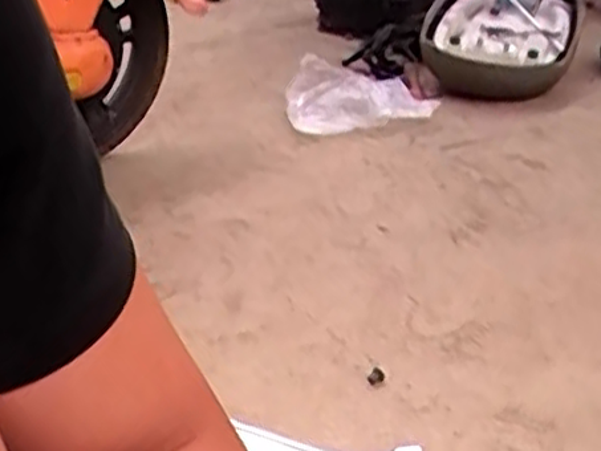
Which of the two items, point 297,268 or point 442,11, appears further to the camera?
point 442,11

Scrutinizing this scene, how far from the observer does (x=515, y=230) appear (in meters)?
0.990

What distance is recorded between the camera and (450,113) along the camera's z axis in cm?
126.6

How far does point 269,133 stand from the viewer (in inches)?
51.41

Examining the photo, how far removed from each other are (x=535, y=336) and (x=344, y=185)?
0.381 m

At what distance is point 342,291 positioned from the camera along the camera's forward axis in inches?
33.96

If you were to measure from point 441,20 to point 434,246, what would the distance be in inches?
19.89

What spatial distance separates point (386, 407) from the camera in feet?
2.396

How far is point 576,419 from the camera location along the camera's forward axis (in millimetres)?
682

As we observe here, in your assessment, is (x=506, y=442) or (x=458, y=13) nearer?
(x=506, y=442)

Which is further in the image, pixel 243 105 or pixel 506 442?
pixel 243 105

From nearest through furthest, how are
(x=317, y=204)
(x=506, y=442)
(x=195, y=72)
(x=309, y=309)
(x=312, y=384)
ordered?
1. (x=506, y=442)
2. (x=312, y=384)
3. (x=309, y=309)
4. (x=317, y=204)
5. (x=195, y=72)

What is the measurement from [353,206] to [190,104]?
0.642m

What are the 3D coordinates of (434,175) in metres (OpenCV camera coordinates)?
(0.178, -0.066, 1.087)

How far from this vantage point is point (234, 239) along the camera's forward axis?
1.020m

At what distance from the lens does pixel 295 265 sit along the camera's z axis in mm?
940

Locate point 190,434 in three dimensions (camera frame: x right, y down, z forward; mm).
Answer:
(-42, 80, 314)

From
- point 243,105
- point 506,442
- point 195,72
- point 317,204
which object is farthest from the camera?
point 195,72

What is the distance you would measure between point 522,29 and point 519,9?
8.7 cm

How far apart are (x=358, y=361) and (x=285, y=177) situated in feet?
1.374

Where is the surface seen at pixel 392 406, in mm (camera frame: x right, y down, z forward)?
(82, 162, 730)

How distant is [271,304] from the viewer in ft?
2.851

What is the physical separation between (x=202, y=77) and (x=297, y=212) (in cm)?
69.7
